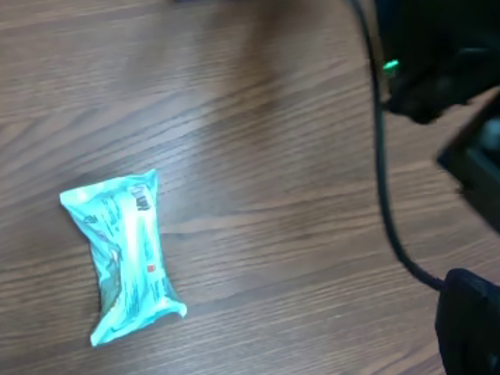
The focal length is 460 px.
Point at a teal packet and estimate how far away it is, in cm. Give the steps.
Position in the image: (113, 207)
Edge pixels: (106, 181), (139, 328)
Span in pixels = √((139 − 106)² + (328 − 181)²) = 151 px
Real span ≈ 12.1 cm
Depth = focal length × real span / span in pixels = 460 × 12.1 / 151 = 36.9 cm
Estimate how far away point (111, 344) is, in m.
0.38
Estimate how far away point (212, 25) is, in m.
0.46
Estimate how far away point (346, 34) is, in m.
0.48
